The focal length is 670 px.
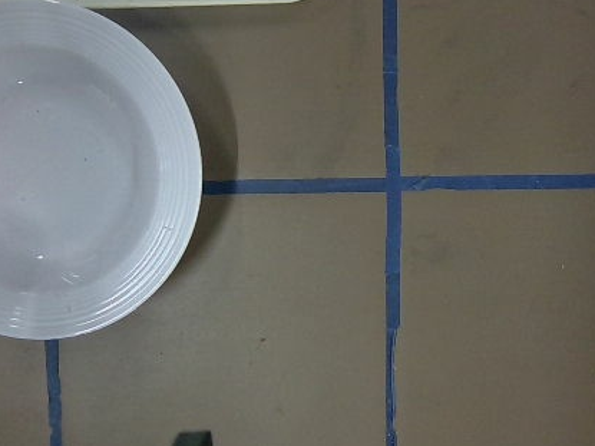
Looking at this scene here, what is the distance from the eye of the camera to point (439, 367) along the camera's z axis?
18.64 inches

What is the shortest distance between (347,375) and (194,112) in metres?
0.215

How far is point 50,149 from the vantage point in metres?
0.480

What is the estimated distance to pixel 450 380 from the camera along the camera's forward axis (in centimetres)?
47.4

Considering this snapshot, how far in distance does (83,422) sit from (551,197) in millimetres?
373

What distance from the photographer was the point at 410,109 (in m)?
0.453

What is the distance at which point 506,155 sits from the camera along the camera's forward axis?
17.68 inches

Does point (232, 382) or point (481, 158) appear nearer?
point (481, 158)

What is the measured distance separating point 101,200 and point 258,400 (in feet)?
0.595

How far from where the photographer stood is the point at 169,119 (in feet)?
1.447

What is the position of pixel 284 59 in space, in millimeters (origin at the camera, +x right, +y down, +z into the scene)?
(-9, -112, 458)

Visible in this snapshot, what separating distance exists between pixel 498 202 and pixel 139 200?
0.810 ft

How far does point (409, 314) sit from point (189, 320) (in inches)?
6.18

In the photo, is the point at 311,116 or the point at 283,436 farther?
the point at 283,436

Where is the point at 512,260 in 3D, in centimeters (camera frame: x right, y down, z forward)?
(15.1, 2.6, 45.8)

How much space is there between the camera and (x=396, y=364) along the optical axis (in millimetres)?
477

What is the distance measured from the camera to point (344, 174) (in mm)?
464

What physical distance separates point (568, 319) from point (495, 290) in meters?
0.056

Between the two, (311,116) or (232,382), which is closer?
(311,116)

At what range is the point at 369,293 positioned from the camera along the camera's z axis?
0.472 meters

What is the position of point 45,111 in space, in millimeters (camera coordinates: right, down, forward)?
(-173, -77, 476)
